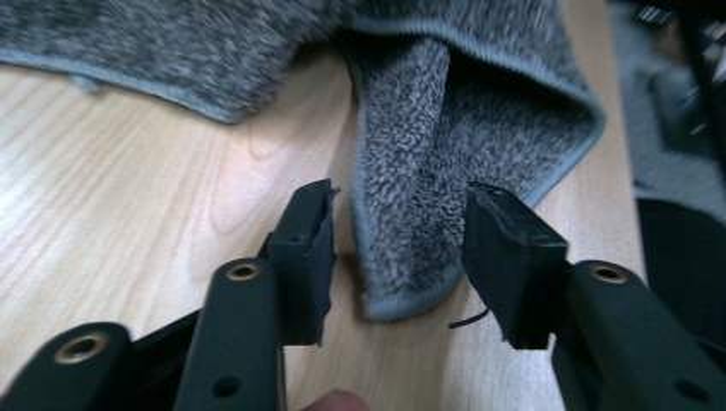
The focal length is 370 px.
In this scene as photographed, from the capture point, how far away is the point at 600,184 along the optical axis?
0.432ft

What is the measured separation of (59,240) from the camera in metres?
0.109

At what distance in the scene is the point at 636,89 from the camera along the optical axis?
1.124m

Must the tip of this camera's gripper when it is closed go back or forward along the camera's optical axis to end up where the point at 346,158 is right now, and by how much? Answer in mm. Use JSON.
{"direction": "forward", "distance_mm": 19}

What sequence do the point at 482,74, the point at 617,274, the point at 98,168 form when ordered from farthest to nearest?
the point at 482,74
the point at 98,168
the point at 617,274

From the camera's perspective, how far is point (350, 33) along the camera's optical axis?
0.510 feet

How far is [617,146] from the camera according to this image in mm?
142

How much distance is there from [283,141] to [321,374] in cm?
7.9

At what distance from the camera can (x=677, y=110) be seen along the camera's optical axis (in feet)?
3.561

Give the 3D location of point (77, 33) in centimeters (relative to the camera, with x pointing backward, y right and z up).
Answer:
(-13.9, -10.8, 6.5)

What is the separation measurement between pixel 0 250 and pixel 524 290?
0.140 metres

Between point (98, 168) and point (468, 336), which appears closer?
point (468, 336)

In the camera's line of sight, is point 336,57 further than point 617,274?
Yes

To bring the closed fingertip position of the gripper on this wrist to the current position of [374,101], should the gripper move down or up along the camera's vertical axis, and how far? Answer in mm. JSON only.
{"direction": "up", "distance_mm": 40}

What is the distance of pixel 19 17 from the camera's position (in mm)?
138

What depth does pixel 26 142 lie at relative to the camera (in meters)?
0.127

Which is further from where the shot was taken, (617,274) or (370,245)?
(370,245)

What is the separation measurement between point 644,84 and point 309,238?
143.6cm

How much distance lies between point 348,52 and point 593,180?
10.7 centimetres

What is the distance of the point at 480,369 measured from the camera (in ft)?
0.321

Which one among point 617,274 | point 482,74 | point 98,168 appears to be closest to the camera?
point 617,274

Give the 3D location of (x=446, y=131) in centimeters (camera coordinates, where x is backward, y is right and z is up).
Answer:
(-13.8, 3.1, 2.8)

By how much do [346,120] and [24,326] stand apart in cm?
11.3

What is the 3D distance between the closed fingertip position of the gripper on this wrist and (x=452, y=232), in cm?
2.0

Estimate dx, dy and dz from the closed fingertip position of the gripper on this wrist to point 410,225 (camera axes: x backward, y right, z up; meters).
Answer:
(-0.002, 0.004, -0.004)

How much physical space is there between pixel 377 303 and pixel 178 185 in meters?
0.075

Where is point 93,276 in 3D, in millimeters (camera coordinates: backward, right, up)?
(-104, -76, -20)
